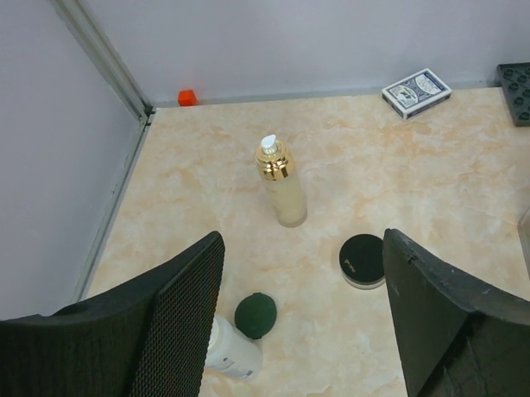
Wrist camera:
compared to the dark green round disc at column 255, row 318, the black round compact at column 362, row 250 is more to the right in this shot.
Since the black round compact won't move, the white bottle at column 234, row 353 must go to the right in the image to meet it.
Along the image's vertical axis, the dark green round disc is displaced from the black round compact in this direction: down.
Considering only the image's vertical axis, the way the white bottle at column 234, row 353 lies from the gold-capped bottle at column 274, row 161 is down.
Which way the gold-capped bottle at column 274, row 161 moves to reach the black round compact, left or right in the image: right.
